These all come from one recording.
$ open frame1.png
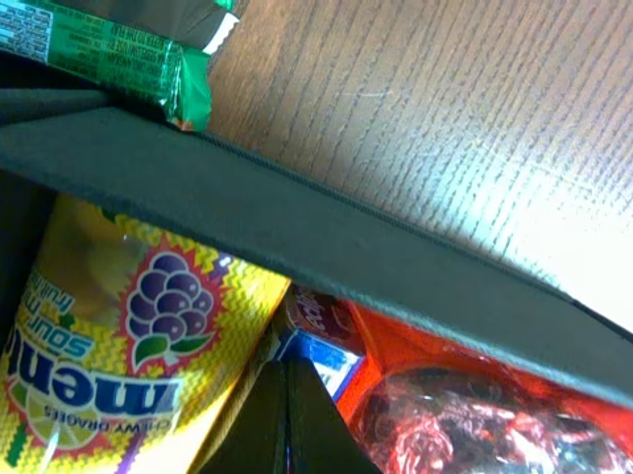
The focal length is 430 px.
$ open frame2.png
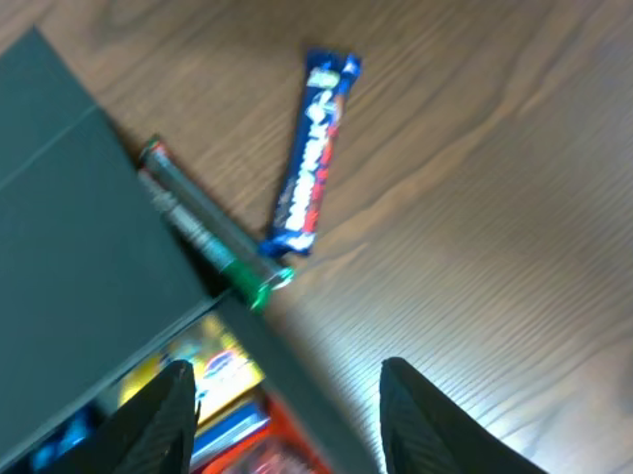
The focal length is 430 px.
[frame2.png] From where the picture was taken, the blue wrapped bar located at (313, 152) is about 29.0 cm away.
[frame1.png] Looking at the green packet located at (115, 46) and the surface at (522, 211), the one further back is the surface at (522, 211).
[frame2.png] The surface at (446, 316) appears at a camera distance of 32.0 cm.
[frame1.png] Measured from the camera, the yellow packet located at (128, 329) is 8.0 cm away.
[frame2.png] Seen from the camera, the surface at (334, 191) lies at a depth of 31.2 cm.
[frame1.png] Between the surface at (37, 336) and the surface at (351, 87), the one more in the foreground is the surface at (37, 336).
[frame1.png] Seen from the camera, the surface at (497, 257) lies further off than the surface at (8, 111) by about 10.1 cm.
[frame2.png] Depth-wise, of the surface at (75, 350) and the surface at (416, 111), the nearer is the surface at (75, 350).
